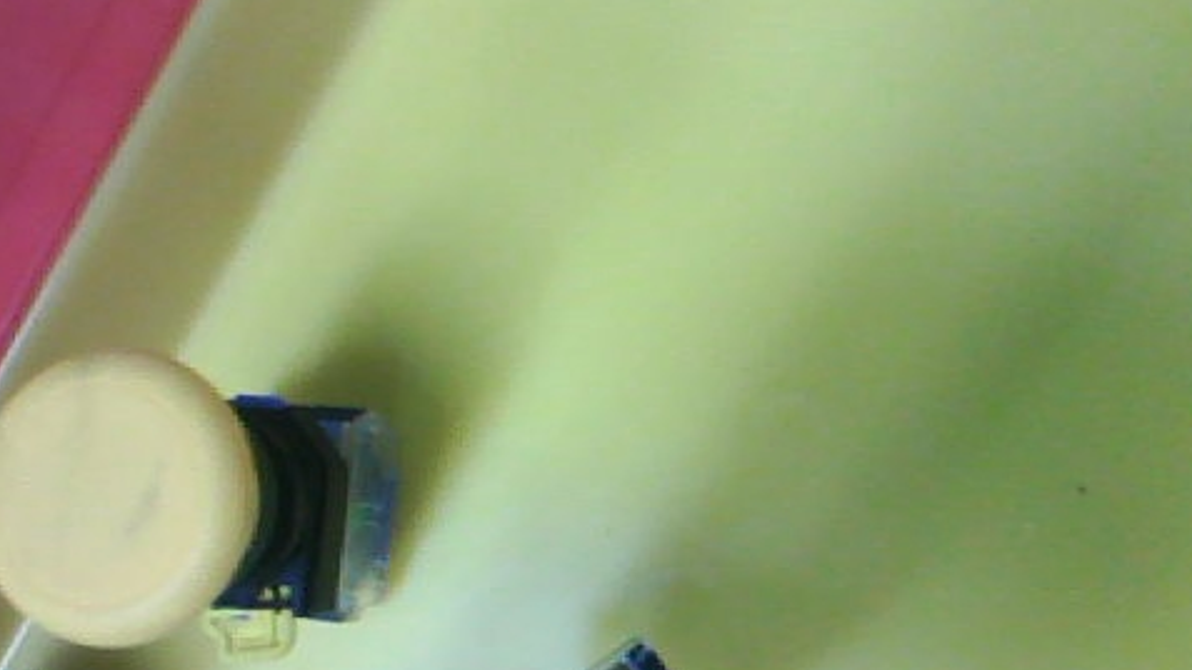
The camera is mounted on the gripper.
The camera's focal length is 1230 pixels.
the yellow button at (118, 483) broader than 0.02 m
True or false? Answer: True
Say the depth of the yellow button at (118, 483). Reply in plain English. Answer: Estimated at 0.162 m.
